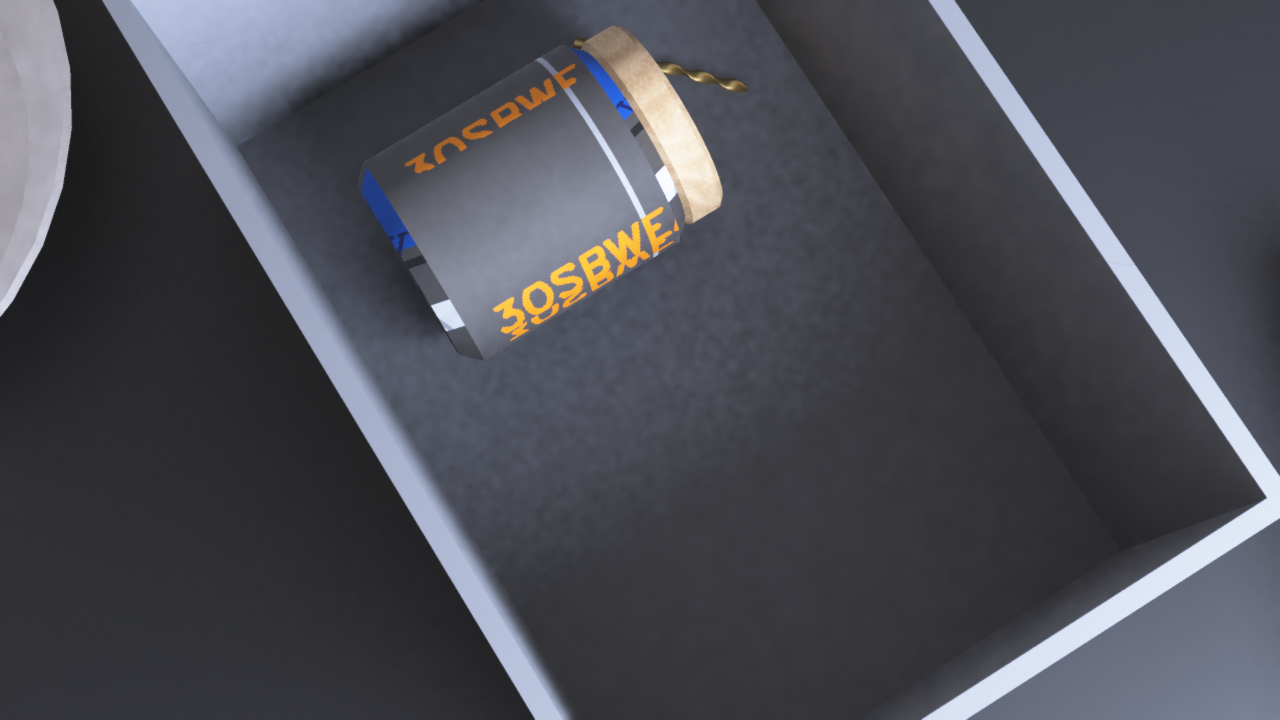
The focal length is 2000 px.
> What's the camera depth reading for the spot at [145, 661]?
691 mm
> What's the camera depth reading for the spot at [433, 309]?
645 mm
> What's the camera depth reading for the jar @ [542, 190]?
638 mm
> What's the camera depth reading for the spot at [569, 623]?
690 mm
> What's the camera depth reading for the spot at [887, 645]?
688 mm
